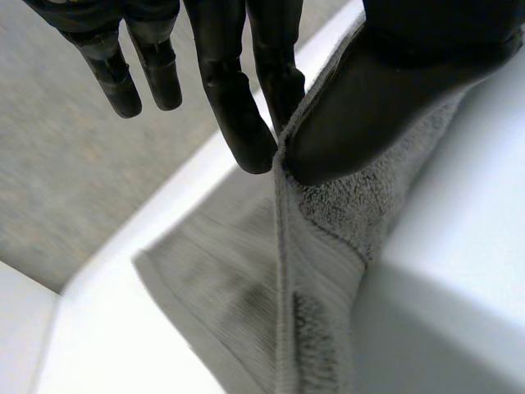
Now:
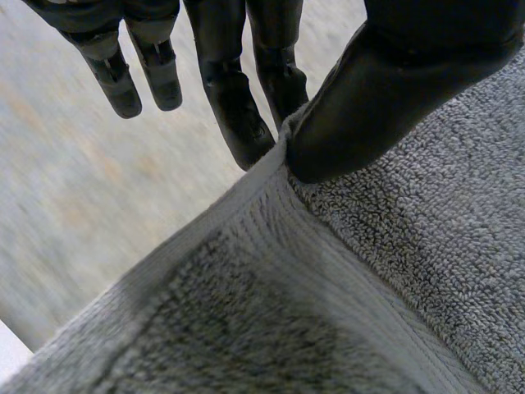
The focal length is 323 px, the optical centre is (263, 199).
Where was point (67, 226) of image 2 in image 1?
out of view
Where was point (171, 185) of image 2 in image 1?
[16, 36]
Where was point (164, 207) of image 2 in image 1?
[14, 60]
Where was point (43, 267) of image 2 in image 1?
out of view
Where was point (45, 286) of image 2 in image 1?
out of view
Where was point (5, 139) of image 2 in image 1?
out of view
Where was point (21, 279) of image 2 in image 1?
out of view
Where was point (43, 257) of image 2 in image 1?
out of view
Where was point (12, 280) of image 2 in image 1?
out of view
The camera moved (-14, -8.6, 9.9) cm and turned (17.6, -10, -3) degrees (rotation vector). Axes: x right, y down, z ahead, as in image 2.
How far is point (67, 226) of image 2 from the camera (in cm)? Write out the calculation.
Same point in image 1: out of view, so can't triangulate
Depth by eye ≈ 52.4 cm
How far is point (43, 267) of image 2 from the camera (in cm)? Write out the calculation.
Same point in image 1: out of view, so can't triangulate
Depth by eye ≈ 51.2 cm
